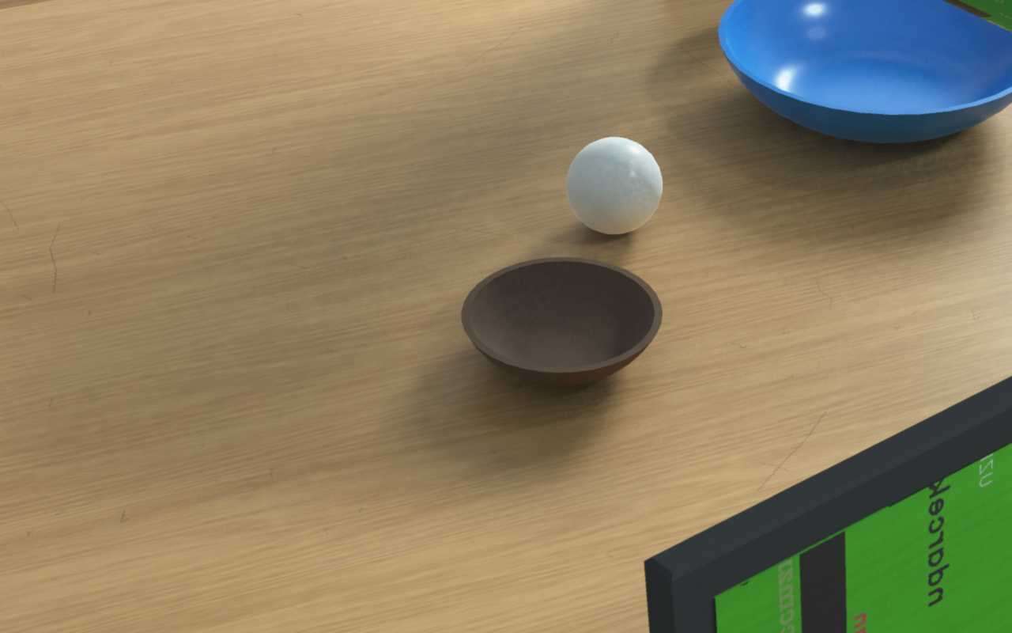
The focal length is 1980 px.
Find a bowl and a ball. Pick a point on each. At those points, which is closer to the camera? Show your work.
Bowl: pixel (870, 65), depth ≈ 92.8 cm
Ball: pixel (613, 185), depth ≈ 79.5 cm
Depths: 79.5 < 92.8
Answer: ball
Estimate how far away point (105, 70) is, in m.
0.953
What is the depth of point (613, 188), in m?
0.795
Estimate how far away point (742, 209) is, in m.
0.835
